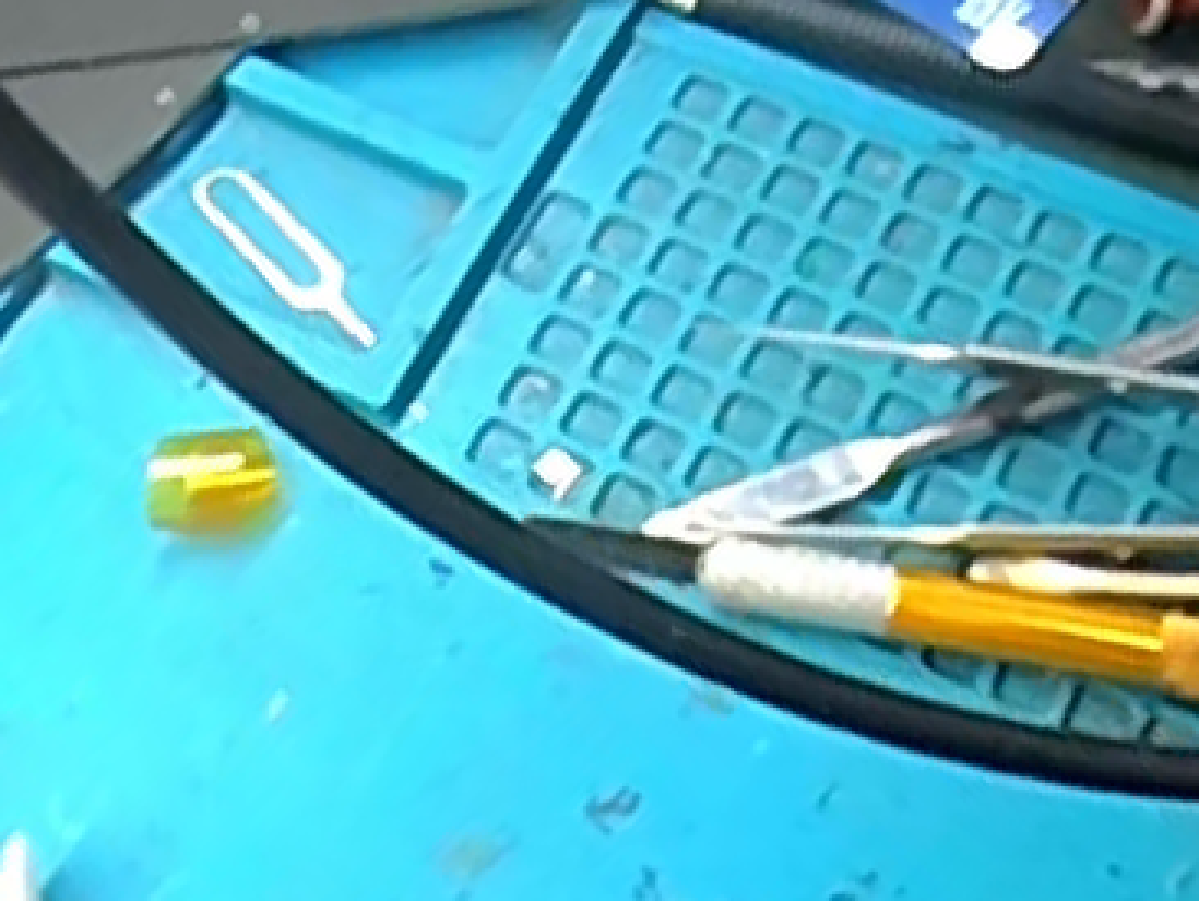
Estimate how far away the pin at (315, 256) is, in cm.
26.3
